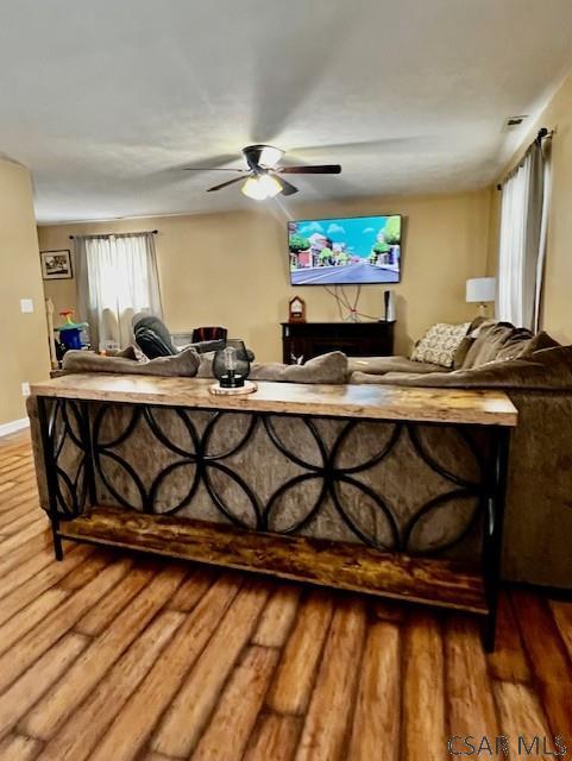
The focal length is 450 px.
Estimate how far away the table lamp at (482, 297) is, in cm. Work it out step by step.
Opposite edges: (481, 277), (481, 317)
Real size ≈ 38.3 cm
Size in the image = 317 - 277 = 40 px
Distance = focal length * real size / size in the image = 450 * 38.3 / 40 = 430.9 cm
